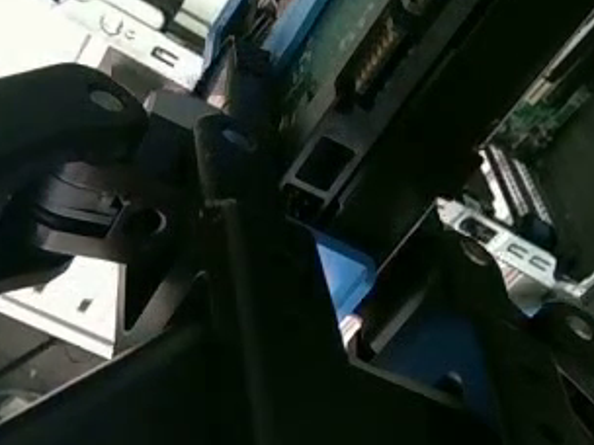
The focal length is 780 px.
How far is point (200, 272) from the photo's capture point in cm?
9.3

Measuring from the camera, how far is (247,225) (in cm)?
9.3

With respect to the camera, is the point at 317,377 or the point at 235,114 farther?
the point at 235,114

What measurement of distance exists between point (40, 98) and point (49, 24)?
0.444 m

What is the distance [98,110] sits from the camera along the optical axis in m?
0.105

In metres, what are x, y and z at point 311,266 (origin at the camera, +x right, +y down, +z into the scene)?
(0.002, 0.005, 0.094)

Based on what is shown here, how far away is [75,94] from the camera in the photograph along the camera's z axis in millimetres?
105

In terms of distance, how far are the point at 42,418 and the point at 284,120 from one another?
2.93 inches

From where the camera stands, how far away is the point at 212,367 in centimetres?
8.1

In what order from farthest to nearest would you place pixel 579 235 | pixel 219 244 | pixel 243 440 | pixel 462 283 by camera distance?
pixel 579 235
pixel 462 283
pixel 219 244
pixel 243 440

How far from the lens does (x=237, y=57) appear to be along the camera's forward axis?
14.7 cm

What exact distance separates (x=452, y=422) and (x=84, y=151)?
5.7cm

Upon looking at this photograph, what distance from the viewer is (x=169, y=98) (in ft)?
0.404

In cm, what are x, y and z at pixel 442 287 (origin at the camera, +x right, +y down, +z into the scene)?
(2.1, 0.9, 11.6)

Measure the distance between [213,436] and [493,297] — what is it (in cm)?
5.8

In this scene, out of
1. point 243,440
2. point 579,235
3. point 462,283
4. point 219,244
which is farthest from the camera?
point 579,235

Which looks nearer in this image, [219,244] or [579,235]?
[219,244]

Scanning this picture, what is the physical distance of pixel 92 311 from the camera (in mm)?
665

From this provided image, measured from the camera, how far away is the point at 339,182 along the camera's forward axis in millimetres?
120

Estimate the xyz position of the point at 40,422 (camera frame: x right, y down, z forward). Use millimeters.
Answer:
(-22, 17, 67)

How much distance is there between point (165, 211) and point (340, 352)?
3.9cm

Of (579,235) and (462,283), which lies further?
(579,235)
